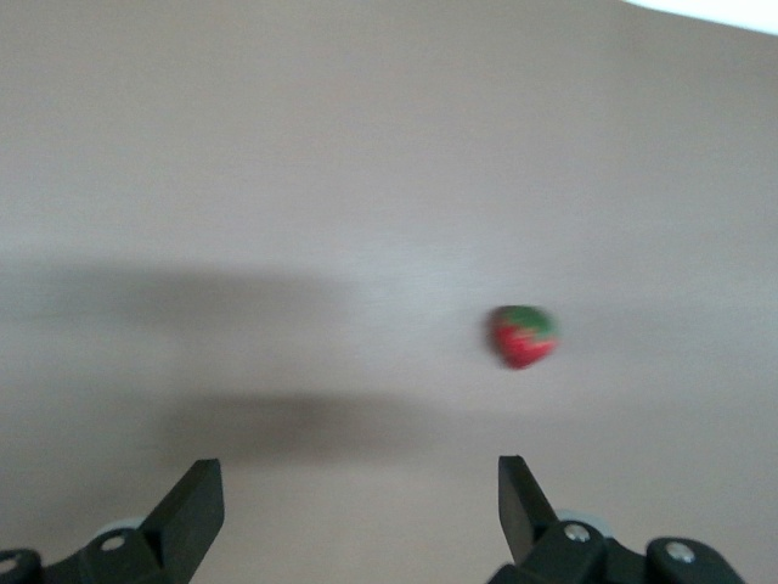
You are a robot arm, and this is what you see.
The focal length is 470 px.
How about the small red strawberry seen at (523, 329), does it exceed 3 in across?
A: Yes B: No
B
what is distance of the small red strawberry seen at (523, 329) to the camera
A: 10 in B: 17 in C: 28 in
A
